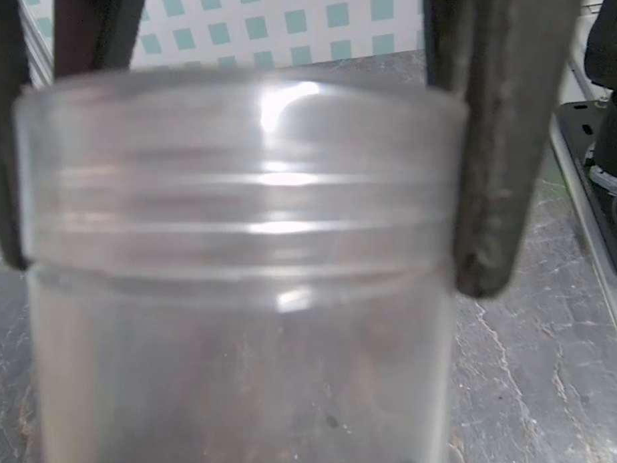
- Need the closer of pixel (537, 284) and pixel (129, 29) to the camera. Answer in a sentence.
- Between pixel (537, 284) and pixel (129, 29), the one that comes first in depth is pixel (129, 29).
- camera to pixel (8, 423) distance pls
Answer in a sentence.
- The image puts pixel (8, 423) at a depth of 308 millimeters.
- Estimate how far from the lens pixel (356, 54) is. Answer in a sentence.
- The camera is separated from pixel (356, 54) by 675 millimeters.
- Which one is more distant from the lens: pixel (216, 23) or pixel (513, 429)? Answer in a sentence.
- Ranking pixel (216, 23) and pixel (513, 429) by depth, the farther comes out as pixel (216, 23).
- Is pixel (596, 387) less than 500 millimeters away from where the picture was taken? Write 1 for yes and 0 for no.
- 1
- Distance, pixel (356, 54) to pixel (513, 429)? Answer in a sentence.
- Taking depth into account, pixel (356, 54) and pixel (513, 429) are 534 millimeters apart.
